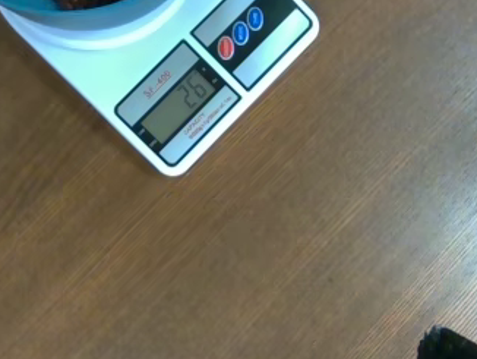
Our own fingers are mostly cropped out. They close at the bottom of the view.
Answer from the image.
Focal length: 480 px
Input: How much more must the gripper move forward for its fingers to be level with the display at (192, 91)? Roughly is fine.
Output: approx. 24 cm
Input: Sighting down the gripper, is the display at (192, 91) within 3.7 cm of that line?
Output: yep
